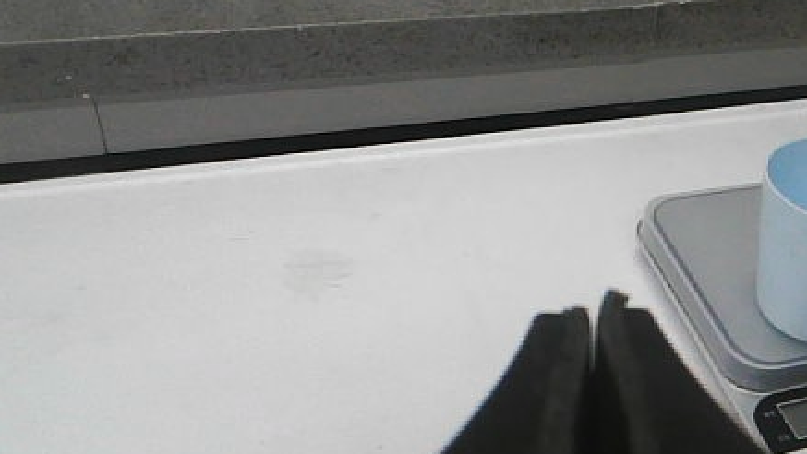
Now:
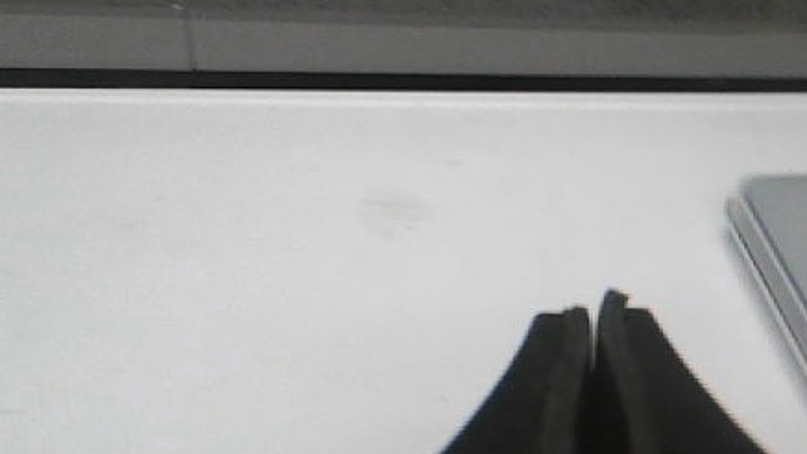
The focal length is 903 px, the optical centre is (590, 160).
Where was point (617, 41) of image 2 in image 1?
[525, 80]
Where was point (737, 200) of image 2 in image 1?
[646, 221]
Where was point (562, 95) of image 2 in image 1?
[478, 136]
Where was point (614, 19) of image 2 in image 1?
[519, 60]
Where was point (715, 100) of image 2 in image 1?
[625, 126]
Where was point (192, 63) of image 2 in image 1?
[111, 145]
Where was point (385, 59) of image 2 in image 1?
[301, 121]
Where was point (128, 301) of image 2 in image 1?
[67, 387]
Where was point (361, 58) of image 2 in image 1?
[278, 122]
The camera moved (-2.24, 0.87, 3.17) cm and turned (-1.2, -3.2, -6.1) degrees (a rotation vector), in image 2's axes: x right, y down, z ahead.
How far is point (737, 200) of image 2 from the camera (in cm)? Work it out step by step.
Same point in image 1: (646, 221)
Lens distortion: small
With the camera's turn undone = (646, 221) rotated by (1.2, 3.2, 6.1) degrees = (691, 211)
Disparity in x = 691 - 737 = -46 px
Pixels from centre = 691 - 590 = 101 px
Depth = (focal length · move right - pixels from centre · move ahead) / disparity = (903 · (-2.24) - 101 · 3.17) / (-46) = (-2022.72 - 320.17) / (-46) = -2342.89 / (-46) = 50.9 cm
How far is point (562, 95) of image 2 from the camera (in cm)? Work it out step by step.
Same point in image 1: (478, 136)
Lens distortion: small
With the camera's turn undone = (478, 136) rotated by (1.2, 3.2, 6.1) degrees = (533, 108)
Disparity in x = 533 - 562 = -29 px
Pixels from centre = 533 - 590 = -57 px
Depth = (focal length · move right - pixels from centre · move ahead) / disparity = (903 · (-2.24) - (-57) · 3.17) / (-29) = (-2022.72 - (-180.69)) / (-29) = -1842.03 / (-29) = 63.5 cm
